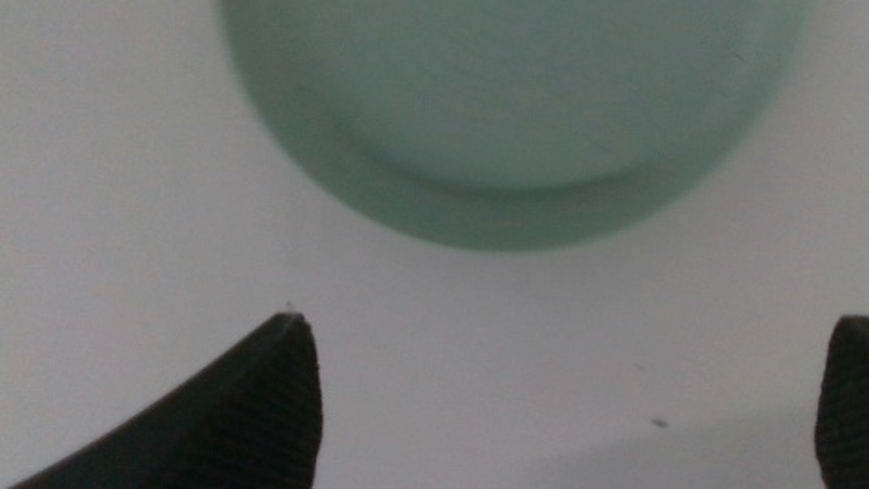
Question: Estimate the gripper-frame move that brings the fingertips to the green bowl at column 513, row 0. Answer in inches. A rough figure will do.
Answer: 0 inches to the left; 1 inch up; 7 inches forward.

